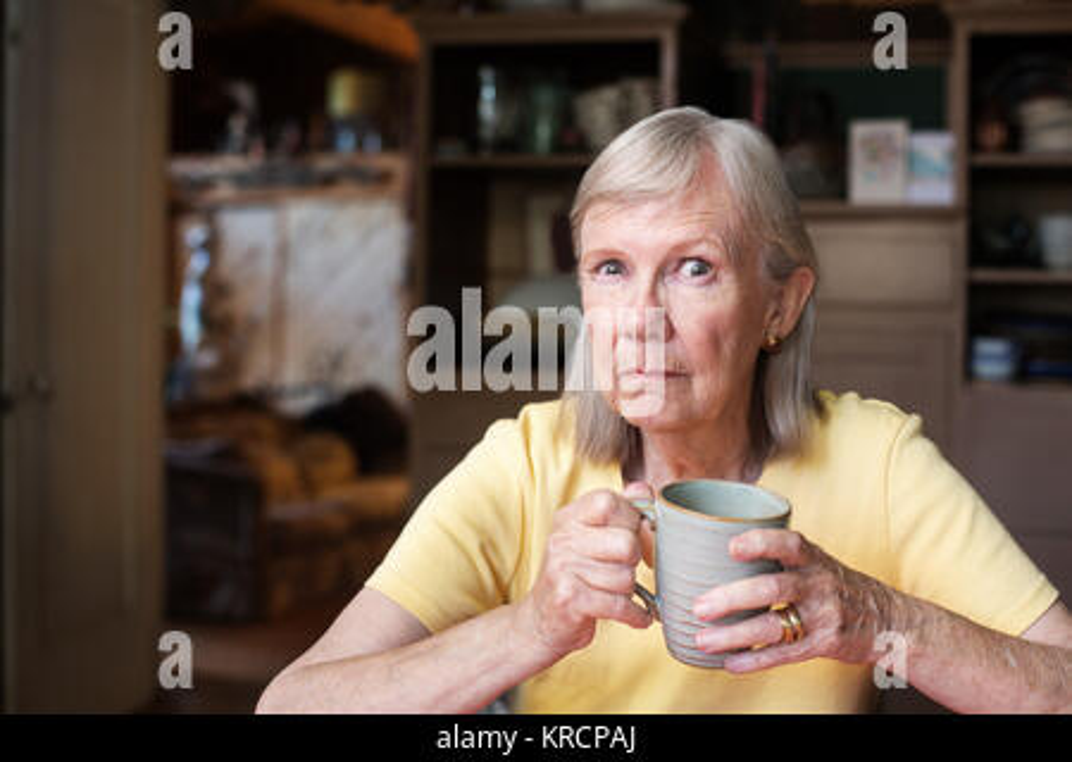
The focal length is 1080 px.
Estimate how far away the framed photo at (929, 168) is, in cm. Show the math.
Edges: (931, 130), (931, 205)
True size ~ 18.7 cm
Size in pixels = 205 - 130 = 75 px
Distance from the camera = focal length * true size / size in pixels = 1080 * 18.7 / 75 = 269.3 cm
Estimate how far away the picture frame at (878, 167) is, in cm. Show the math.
Edges: (878, 119), (878, 205)
True size ~ 21.3 cm
Size in pixels = 205 - 119 = 86 px
Distance from the camera = focal length * true size / size in pixels = 1080 * 21.3 / 86 = 267.5 cm
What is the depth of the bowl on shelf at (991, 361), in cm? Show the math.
Edges: (970, 358), (1020, 358)
True size ~ 12.3 cm
Size in pixels = 1020 - 970 = 50 px
Distance from the camera = focal length * true size / size in pixels = 1080 * 12.3 / 50 = 265.7 cm
